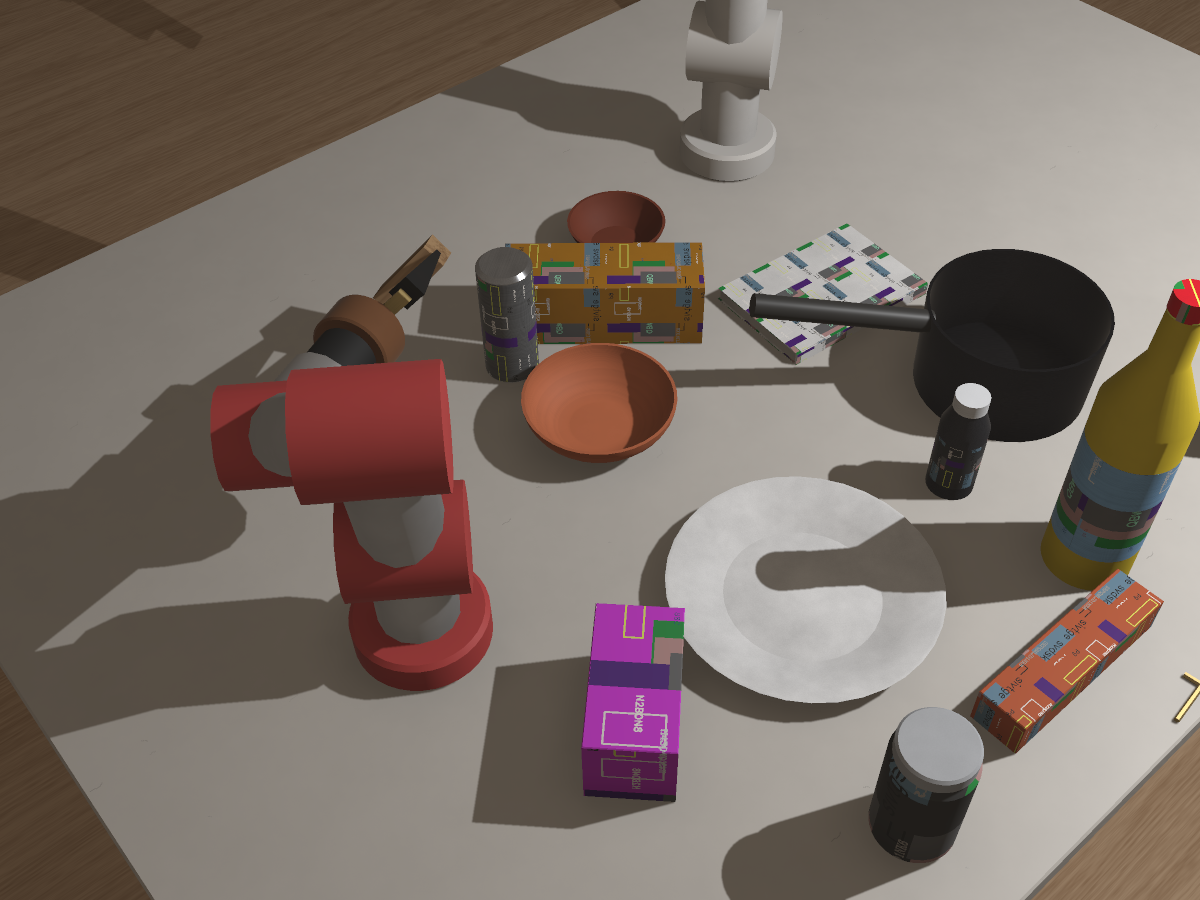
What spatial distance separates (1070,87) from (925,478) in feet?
2.282

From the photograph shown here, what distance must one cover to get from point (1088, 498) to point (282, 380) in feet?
2.173

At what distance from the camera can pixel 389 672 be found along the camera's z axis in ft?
3.452

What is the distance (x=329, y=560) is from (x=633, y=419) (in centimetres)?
31.4

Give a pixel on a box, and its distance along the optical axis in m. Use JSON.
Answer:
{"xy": [1065, 660], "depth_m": 1.037}

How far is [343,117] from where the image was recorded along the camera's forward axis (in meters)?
2.854

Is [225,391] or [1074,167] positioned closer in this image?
[225,391]

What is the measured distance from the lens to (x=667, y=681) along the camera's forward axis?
3.239 feet

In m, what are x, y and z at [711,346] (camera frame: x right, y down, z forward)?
(0.112, -0.104, 1.335)

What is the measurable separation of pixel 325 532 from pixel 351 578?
0.708 ft

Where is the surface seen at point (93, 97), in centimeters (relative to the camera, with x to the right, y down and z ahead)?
(-111.5, -77.6, 292.0)

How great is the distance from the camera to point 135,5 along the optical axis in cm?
318.2

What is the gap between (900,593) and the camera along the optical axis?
3.665 feet

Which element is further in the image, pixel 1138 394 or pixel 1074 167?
pixel 1074 167

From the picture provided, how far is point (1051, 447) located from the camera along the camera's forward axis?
4.060 ft

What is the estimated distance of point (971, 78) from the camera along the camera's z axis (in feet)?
5.421

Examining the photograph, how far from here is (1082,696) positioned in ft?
3.472

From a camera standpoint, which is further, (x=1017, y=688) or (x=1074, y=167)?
(x=1074, y=167)
